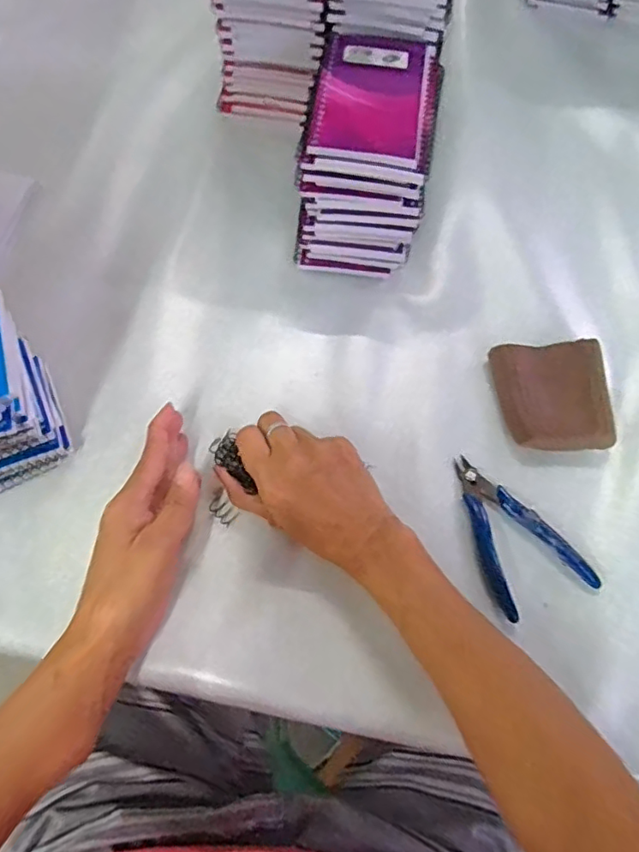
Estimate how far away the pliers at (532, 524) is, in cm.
40.5
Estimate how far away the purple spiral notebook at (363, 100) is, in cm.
44.4
